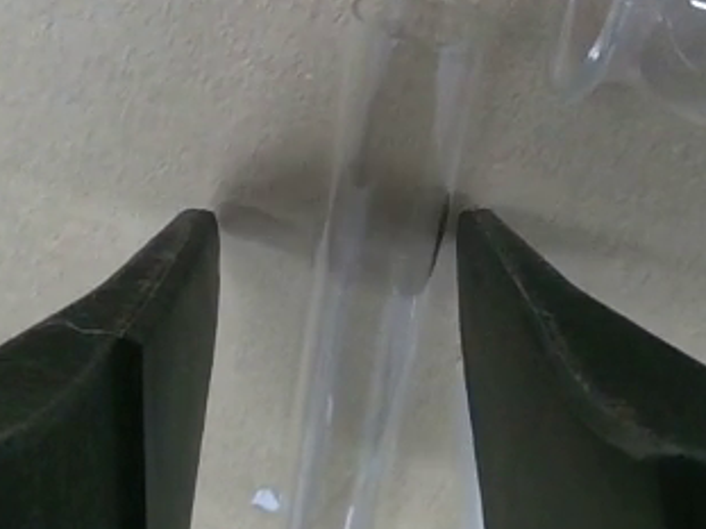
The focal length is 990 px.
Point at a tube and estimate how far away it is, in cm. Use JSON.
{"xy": [412, 57], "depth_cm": 13.9}
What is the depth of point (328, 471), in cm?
18.2
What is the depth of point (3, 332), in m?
0.174
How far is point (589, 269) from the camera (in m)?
0.154
